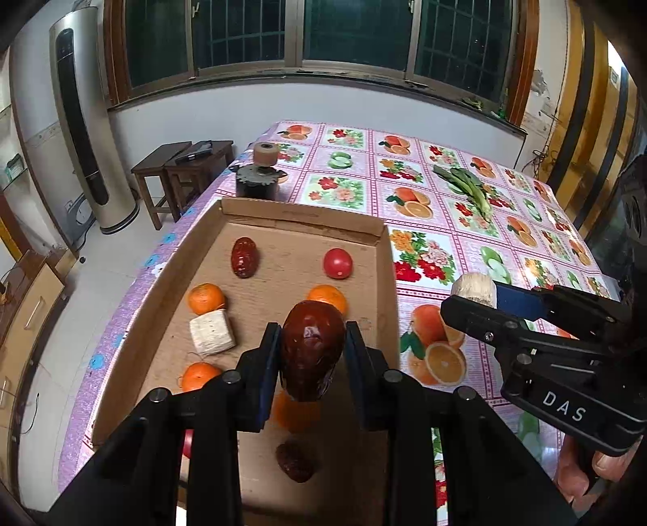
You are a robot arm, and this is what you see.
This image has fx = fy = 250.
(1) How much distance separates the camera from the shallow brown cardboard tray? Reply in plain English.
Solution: Depth: 21.2 cm.
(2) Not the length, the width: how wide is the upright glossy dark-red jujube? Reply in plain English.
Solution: Probably around 2.6 cm.
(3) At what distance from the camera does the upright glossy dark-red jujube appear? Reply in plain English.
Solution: Maybe 9.9 cm.
